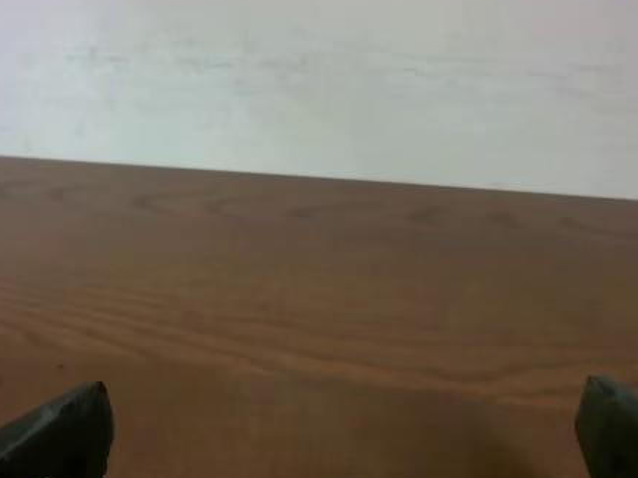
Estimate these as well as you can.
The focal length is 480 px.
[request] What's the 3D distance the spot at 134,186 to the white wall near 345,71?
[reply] ~29.5 centimeters
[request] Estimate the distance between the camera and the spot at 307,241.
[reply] ~48.4 centimeters
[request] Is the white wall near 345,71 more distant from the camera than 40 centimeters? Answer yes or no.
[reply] yes
